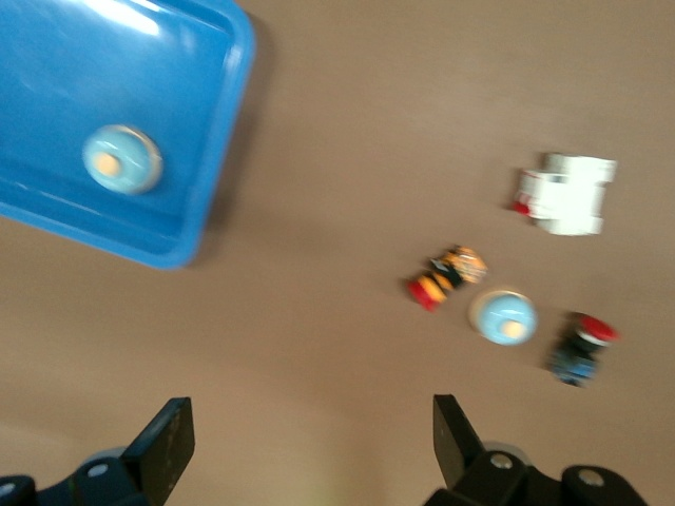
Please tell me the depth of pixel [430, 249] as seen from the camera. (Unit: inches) 17.7
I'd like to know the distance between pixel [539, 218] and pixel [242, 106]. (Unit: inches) 13.0
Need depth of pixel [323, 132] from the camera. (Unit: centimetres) 40.8
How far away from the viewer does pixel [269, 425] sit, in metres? 0.529
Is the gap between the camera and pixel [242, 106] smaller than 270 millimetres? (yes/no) No
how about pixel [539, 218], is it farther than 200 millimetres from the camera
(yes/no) Yes
